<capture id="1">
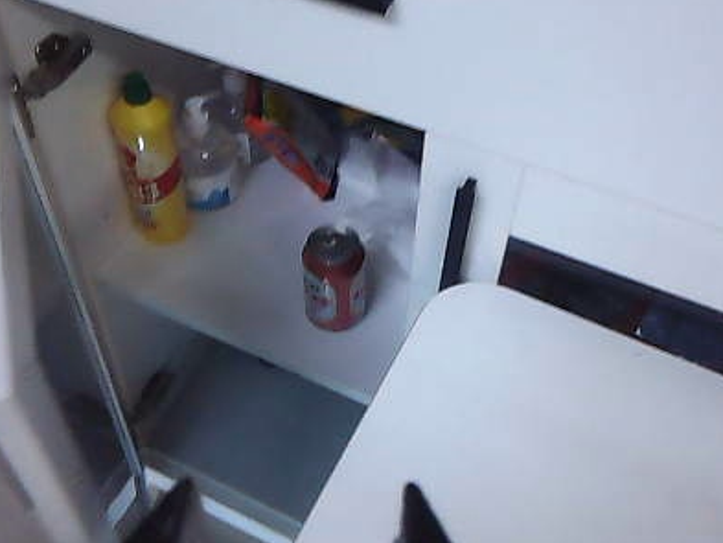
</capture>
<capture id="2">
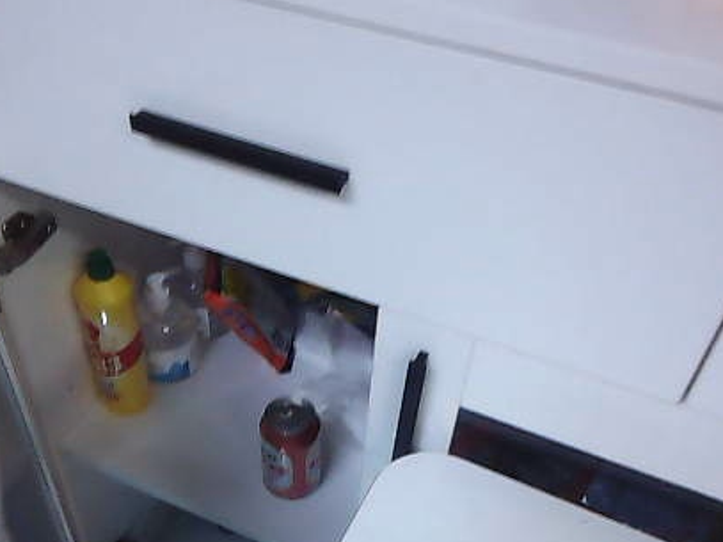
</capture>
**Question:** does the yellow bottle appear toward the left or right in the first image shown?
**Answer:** left

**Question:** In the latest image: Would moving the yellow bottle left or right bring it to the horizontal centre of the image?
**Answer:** right

